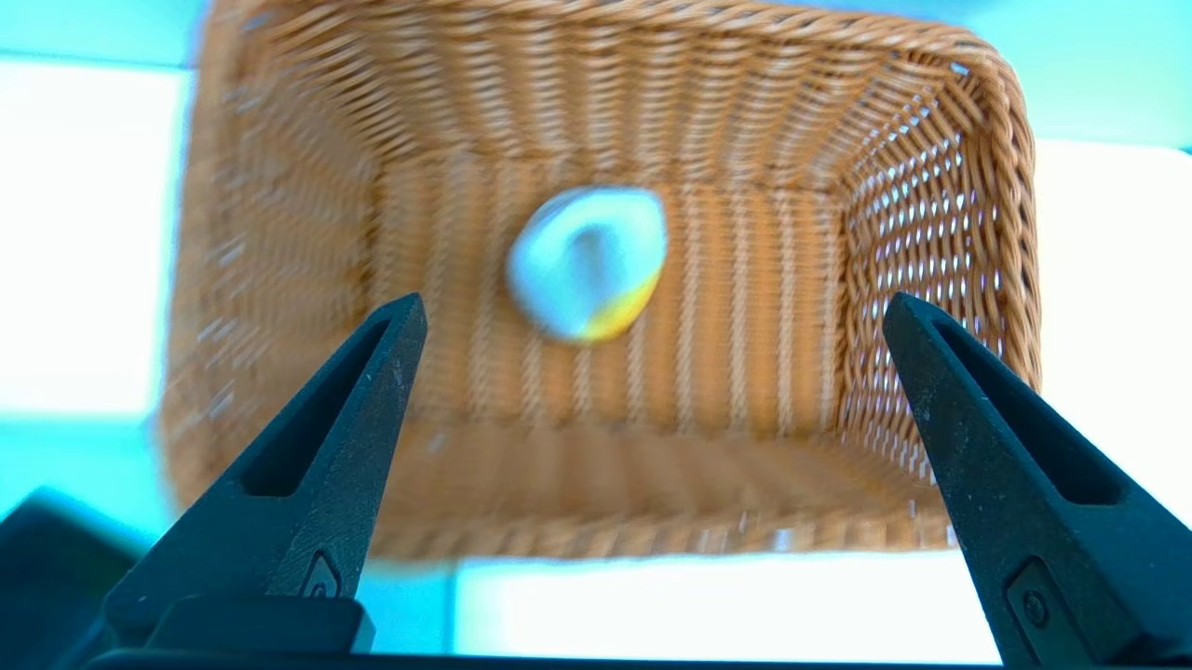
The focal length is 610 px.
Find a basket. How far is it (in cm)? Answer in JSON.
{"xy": [821, 131], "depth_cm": 26.2}
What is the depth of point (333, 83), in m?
0.233
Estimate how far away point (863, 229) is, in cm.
28.3
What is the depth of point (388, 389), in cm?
10.0
